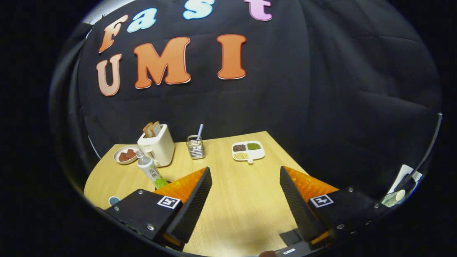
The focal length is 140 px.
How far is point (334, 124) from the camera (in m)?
0.726
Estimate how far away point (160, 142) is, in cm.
49.6
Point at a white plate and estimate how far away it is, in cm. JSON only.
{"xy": [256, 154], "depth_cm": 59.3}
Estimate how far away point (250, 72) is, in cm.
75.1
